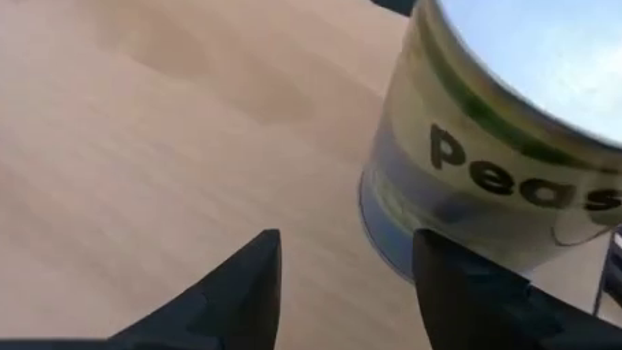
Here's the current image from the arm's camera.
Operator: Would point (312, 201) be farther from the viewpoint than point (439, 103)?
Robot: Yes.
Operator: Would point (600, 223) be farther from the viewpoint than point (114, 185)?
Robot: No.
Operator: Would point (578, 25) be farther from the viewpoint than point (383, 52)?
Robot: No.
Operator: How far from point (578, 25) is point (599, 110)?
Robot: Best guess: 1.8 cm.
